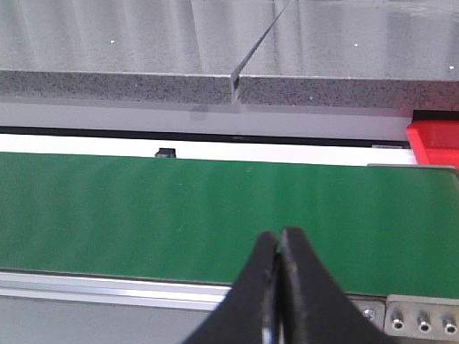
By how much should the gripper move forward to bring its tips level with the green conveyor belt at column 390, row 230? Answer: 165 millimeters
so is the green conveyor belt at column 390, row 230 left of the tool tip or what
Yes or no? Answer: no
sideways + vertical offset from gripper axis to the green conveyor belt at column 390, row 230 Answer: right 74 millimeters; down 90 millimeters
